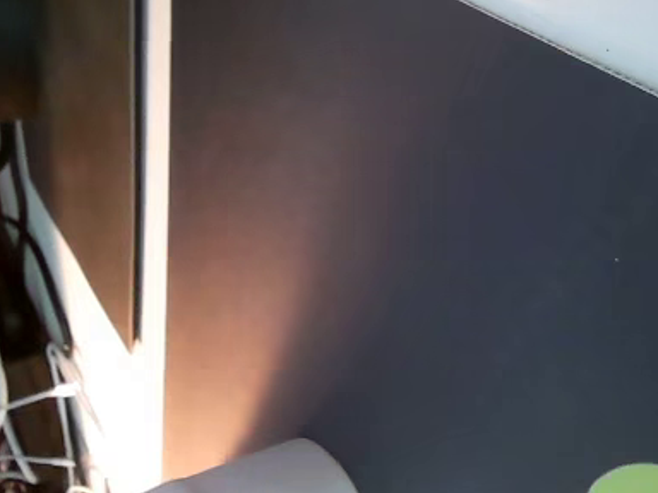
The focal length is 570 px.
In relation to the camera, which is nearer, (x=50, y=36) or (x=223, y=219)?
(x=223, y=219)

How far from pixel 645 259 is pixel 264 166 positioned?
0.108m

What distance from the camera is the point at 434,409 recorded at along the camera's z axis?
13.8 cm

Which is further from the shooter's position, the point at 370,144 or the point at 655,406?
the point at 370,144

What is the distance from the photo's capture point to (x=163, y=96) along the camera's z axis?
0.207 meters

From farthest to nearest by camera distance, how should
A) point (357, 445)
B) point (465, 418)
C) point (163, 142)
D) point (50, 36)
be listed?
point (50, 36)
point (163, 142)
point (357, 445)
point (465, 418)

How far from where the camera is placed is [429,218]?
0.123m

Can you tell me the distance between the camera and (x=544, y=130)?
97mm

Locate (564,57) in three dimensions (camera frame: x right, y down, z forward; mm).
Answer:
(37, -30, 91)

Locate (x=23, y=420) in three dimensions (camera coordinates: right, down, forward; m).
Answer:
(-0.300, 0.171, 0.567)

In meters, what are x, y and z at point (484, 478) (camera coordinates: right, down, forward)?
(0.036, 0.054, 0.131)

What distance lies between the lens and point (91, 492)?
0.540m

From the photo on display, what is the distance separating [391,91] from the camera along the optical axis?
122 millimetres

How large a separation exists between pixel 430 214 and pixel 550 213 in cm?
2.8

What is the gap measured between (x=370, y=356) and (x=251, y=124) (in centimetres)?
7.5

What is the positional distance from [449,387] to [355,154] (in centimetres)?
5.9

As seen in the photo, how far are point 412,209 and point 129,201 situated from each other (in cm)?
16.4

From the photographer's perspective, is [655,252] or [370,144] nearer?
[655,252]

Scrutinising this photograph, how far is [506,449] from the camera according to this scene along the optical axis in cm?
12.3

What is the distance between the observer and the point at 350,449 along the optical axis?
0.567 ft

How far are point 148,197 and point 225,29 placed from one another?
0.328 feet

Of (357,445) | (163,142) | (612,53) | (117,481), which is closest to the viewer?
(612,53)

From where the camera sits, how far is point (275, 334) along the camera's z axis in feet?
0.628
